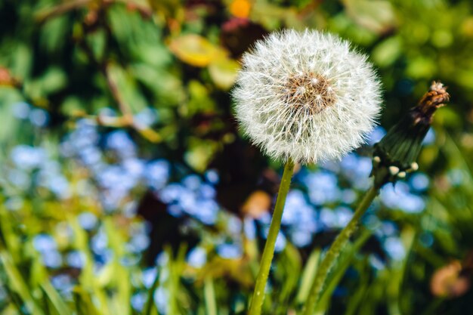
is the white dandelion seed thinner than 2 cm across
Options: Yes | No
No
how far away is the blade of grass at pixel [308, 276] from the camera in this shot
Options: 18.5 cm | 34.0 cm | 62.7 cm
34.0 cm
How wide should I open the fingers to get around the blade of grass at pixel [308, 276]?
0.5 cm
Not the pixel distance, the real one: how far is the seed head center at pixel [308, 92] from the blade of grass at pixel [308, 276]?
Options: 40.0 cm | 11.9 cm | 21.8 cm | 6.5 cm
11.9 cm
